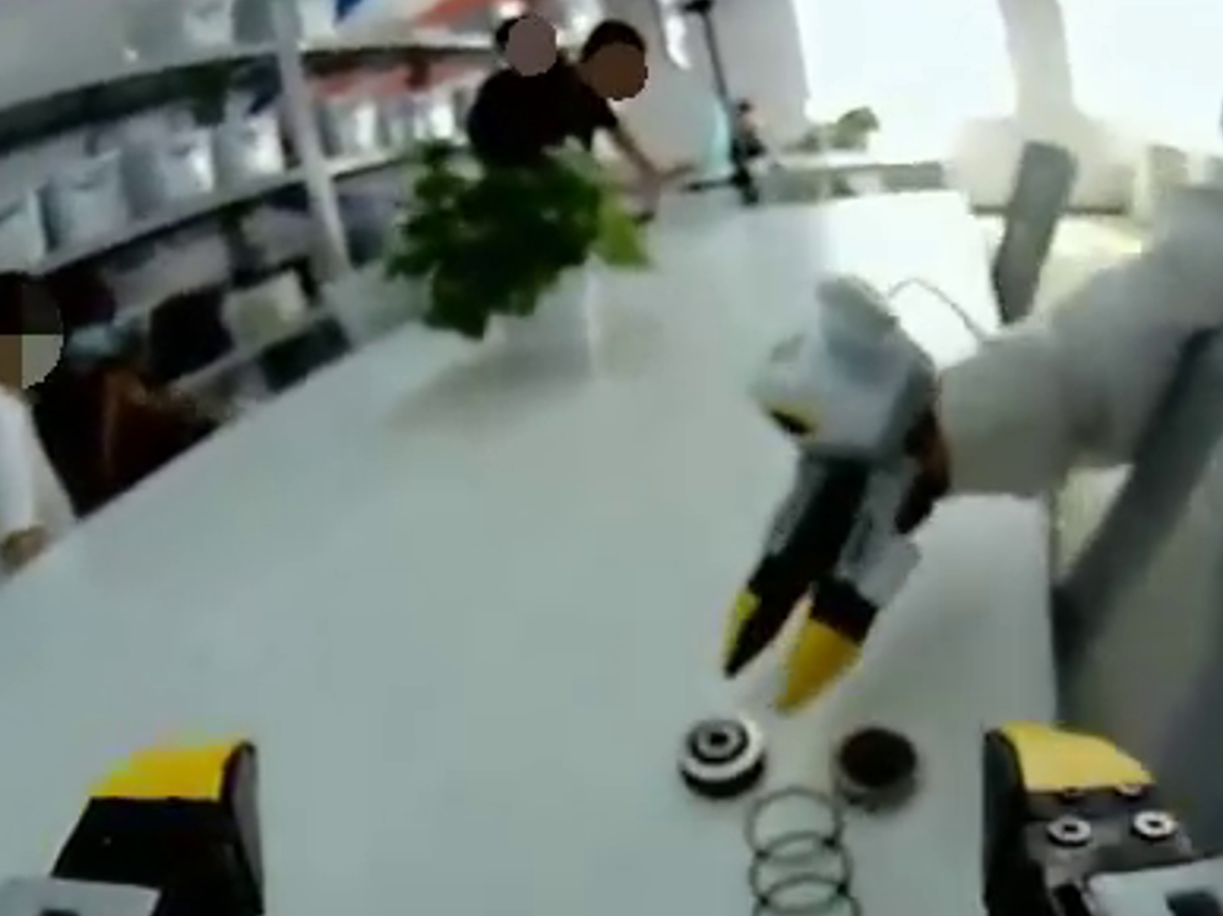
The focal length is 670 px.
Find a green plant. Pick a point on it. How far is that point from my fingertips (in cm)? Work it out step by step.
Where the fingertips would meet: at (624, 745), depth ≈ 11.6 cm
Green plant: at (491, 235), depth ≈ 81.5 cm
Ahead = object depth - fingertip depth = 81.5 - 11.6 = 69.9 cm
Right of the fingertips ≈ -14.8 cm
Down from the fingertips ≈ -30.6 cm
Distance = √(ahead² + right² + down²) = √(69.9² + (-14.8)² + (-30.6)²) = 77.7 cm
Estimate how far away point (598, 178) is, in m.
0.88
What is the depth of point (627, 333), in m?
1.00
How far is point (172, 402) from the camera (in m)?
1.52
